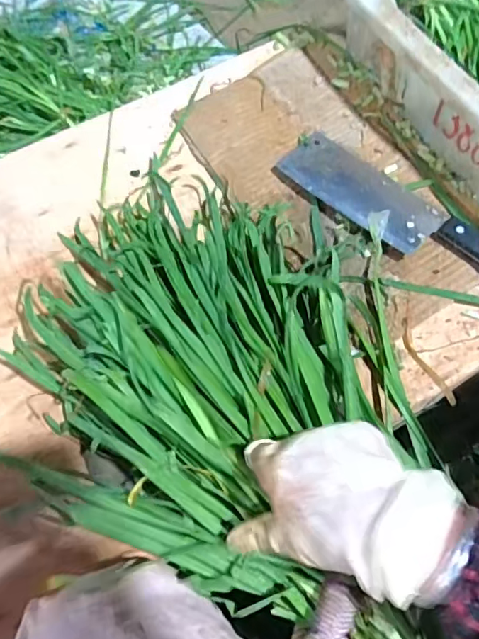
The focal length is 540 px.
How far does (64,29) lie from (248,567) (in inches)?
37.94

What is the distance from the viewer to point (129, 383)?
43.2 cm

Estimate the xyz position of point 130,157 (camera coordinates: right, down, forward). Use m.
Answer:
(-0.115, -0.172, 0.599)

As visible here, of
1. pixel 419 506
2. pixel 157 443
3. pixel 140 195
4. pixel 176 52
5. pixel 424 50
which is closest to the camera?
pixel 419 506

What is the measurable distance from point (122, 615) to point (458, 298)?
38.0cm

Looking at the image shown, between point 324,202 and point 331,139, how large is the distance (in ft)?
0.27

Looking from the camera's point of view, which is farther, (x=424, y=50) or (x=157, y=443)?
(x=424, y=50)

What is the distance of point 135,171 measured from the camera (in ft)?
1.94

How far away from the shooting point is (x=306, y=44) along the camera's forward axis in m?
0.64

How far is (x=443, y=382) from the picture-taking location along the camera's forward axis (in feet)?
1.55

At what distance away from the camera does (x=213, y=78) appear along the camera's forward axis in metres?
0.63

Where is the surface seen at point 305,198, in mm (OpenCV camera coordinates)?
(69, -124, 558)

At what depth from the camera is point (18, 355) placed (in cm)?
49.7

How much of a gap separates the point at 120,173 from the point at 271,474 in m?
0.39

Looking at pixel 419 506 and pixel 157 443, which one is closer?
pixel 419 506

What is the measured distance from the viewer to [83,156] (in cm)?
60.1

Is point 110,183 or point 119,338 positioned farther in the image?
point 110,183

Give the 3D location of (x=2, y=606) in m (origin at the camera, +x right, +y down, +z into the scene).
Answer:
(-0.182, 0.222, 0.422)

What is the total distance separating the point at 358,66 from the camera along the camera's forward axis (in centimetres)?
62.4

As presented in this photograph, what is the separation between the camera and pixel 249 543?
346 mm

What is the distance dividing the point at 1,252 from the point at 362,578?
0.46 m

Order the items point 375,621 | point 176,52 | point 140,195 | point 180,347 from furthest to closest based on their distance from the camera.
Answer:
point 176,52 → point 140,195 → point 180,347 → point 375,621

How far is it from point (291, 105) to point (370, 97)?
0.291 ft
